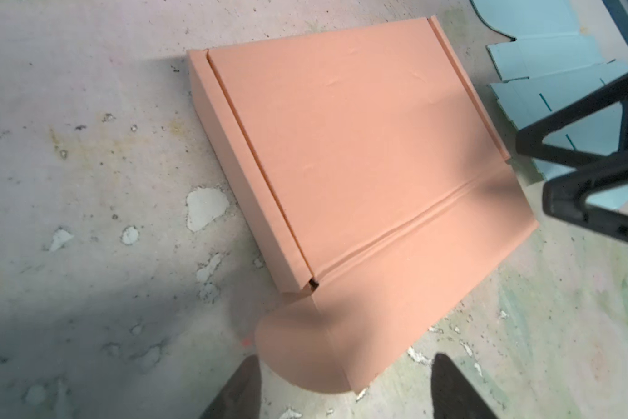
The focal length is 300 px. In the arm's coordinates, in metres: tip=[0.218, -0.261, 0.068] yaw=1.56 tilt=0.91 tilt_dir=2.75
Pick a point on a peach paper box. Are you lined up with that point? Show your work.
Peach paper box: at (362, 154)
Going straight down, the gripper lands at: (309, 359)
Gap right in the image ≈ 0.021 m
Gap up in the image ≈ 0.081 m
Image right, in the arm's axes = (cos(yaw), sin(yaw)) = (cos(1.56), sin(1.56)) = (0.011, 1.000)
Image up, in the arm's axes = (-sin(yaw), cos(yaw)) = (-1.000, 0.011)
Move = gap right × image right + gap up × image up = 0.021 × (0.011, 1.000) + 0.081 × (-1.000, 0.011) = (-0.081, 0.022) m
Target = tip + move = (0.218, -0.261) + (-0.081, 0.022) = (0.137, -0.239) m
Length of the move = √((-0.081)² + 0.022²) = 0.084 m
Lined up (within 0.02 m)? 0.084 ≥ 0.02, so no
